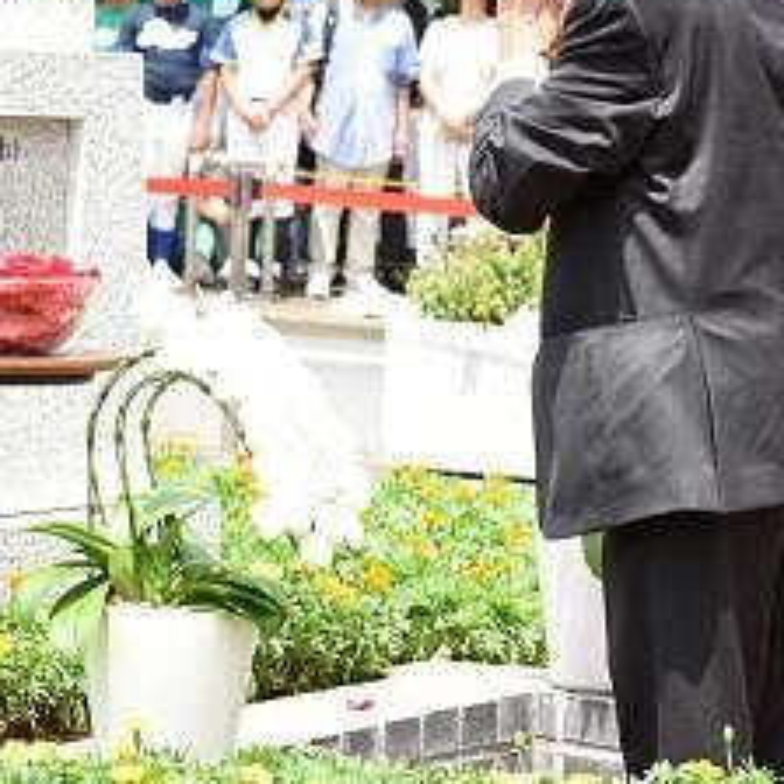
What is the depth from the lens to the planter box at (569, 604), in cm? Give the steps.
Edge pixels: (569, 539), (580, 692)
True size across the line of sight ≈ 34.6 cm
Apparent size = √((580 − 569)² + (692 − 539)²) = 153 px
Focal length ≈ 3570 px
Depth = focal length × true size / apparent size = 3570 × 34.6 / 153 = 807.3 cm
